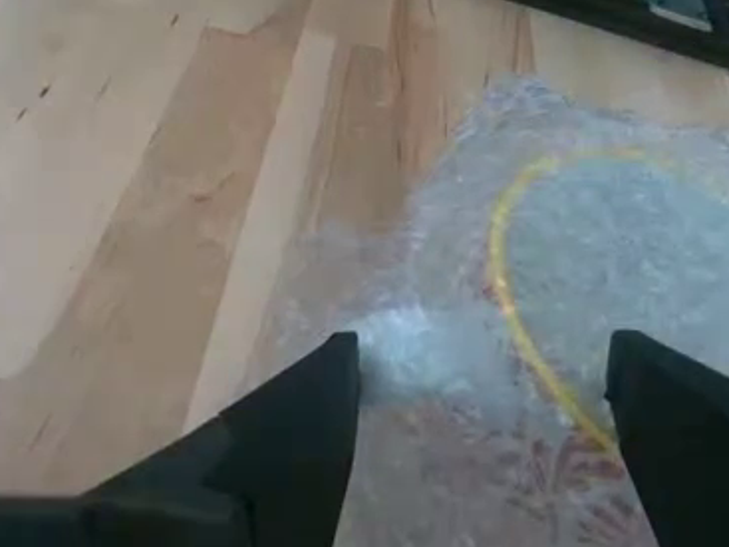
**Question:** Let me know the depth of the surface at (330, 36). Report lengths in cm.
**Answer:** Approximately 34.4 cm.

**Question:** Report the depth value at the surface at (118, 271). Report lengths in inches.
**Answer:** It's roughly 9.0 in from the lens.

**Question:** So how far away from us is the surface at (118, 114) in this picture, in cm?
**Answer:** Estimated at 27.4 cm.

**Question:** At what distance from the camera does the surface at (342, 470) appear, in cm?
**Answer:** Somewhere near 9.2 cm.

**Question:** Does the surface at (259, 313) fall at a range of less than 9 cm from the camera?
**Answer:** No.

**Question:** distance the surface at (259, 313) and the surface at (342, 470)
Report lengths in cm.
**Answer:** They're about 14.2 cm apart.

